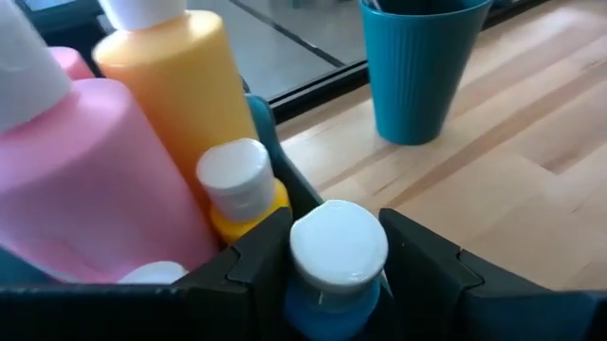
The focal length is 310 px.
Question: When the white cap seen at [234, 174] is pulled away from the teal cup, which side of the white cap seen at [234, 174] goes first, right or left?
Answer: Left

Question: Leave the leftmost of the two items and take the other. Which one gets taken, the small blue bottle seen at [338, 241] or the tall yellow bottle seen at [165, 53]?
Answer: The small blue bottle

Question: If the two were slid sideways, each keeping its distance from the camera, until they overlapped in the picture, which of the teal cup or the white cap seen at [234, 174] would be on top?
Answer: The white cap

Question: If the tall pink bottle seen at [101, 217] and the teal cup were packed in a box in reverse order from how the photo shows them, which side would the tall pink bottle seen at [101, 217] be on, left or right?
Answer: Right

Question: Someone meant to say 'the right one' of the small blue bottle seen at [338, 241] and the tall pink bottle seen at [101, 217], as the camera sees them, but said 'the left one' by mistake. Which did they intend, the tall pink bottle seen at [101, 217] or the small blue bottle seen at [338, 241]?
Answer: The small blue bottle

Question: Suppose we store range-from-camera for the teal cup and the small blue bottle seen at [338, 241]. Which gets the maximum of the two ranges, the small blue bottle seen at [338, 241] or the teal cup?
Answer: The teal cup

